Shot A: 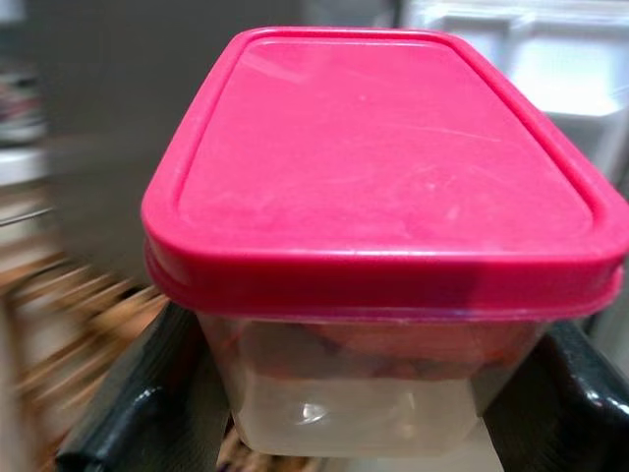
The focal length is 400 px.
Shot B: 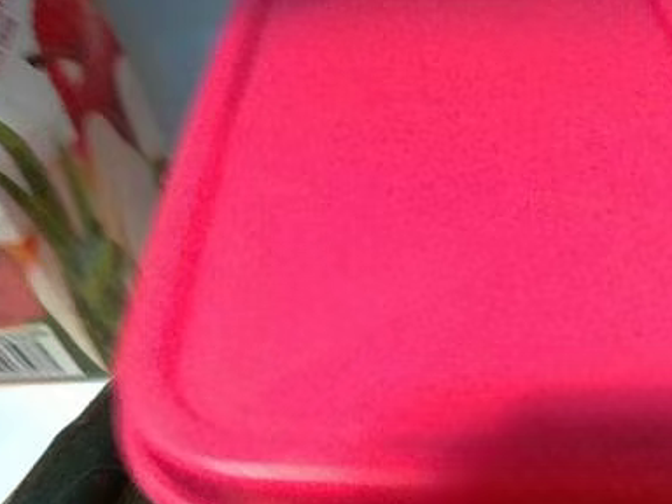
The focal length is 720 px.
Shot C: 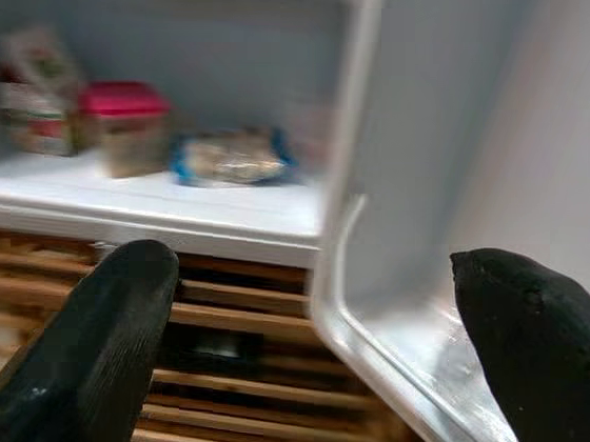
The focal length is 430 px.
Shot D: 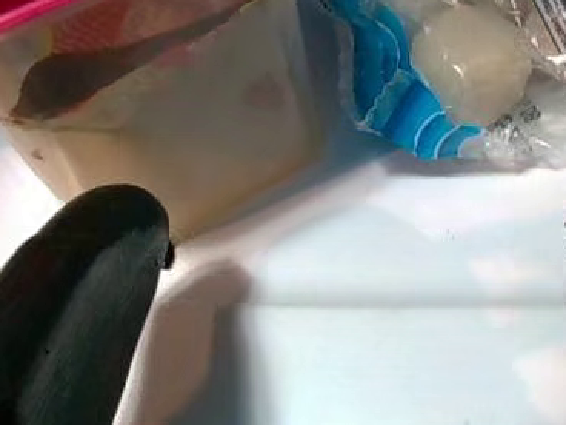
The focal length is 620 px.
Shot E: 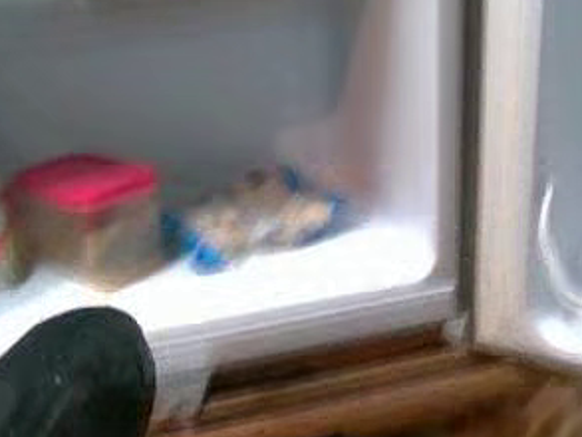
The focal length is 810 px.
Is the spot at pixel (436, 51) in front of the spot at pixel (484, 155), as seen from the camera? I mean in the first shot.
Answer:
No.
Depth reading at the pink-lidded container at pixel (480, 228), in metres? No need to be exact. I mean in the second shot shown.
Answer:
0.07 metres from the camera.
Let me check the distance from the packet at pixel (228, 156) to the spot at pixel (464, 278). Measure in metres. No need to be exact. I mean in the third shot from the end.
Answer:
Roughly 0.36 metres in a straight line.
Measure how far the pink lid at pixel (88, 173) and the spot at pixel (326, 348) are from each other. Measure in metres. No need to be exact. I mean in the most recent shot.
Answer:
Looks like 0.19 metres.
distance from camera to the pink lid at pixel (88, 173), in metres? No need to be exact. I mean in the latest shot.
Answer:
Maybe 0.54 metres.
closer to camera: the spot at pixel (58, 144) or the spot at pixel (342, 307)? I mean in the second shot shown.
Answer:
The spot at pixel (342, 307) is closest.
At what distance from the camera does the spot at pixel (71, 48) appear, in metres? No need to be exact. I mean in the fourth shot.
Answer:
The depth is 0.10 metres.
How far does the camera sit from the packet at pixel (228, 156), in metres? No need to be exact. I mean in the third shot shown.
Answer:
Looks like 0.43 metres.
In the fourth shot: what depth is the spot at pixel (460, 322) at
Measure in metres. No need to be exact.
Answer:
Its depth is about 0.12 metres.
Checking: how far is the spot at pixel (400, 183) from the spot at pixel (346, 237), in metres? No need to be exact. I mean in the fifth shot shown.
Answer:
Roughly 0.05 metres in a straight line.
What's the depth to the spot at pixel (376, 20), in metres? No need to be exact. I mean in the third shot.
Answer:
Looks like 0.17 metres.
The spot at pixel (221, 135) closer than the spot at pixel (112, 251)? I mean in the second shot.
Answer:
Yes.
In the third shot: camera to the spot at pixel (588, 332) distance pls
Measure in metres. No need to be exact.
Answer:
Looks like 0.07 metres.
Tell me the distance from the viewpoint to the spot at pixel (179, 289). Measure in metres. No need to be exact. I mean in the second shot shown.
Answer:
The depth is 0.07 metres.
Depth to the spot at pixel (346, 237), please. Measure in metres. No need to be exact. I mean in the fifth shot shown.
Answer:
0.57 metres or so.
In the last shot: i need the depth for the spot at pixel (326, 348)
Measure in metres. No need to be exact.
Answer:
Depth: 0.51 metres.
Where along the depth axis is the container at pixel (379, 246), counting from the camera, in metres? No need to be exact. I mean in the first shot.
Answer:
Estimated at 0.05 metres.
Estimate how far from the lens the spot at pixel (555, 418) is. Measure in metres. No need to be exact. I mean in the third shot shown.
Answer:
0.07 metres.
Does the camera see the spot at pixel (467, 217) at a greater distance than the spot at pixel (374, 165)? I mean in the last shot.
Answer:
No.
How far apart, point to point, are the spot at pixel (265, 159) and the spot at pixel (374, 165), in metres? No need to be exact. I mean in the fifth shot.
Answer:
I get 0.10 metres.
